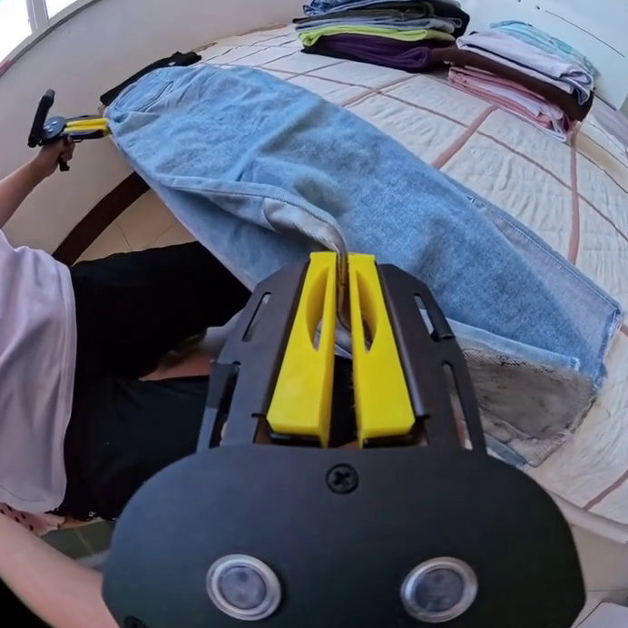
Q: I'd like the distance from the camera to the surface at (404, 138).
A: 0.287 metres.
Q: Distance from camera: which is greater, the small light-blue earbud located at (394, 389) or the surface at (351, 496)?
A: Small light-blue earbud not found.
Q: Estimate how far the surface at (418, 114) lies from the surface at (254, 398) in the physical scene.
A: 0.469 metres.
